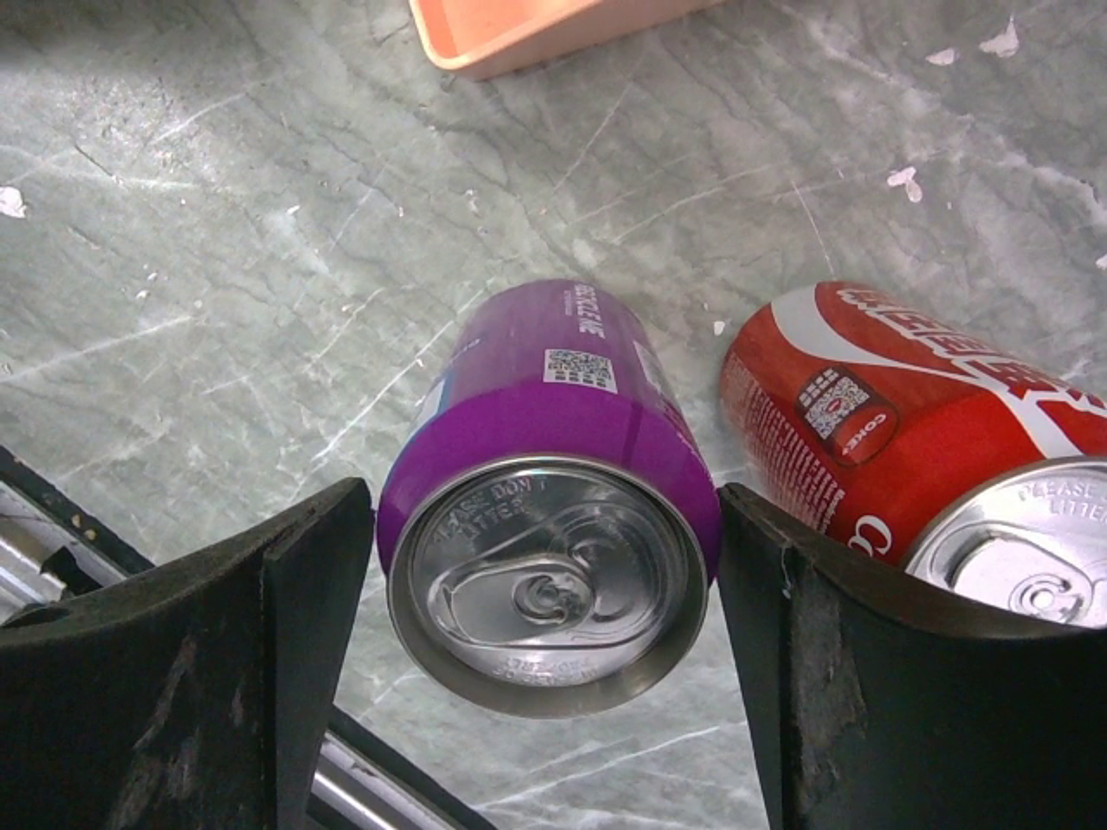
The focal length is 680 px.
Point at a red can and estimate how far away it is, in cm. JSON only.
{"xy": [870, 410], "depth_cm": 13.0}
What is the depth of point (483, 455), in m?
0.11
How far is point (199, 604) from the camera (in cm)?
7.7
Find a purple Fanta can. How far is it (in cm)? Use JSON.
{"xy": [547, 523], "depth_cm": 11.0}
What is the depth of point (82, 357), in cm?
21.7
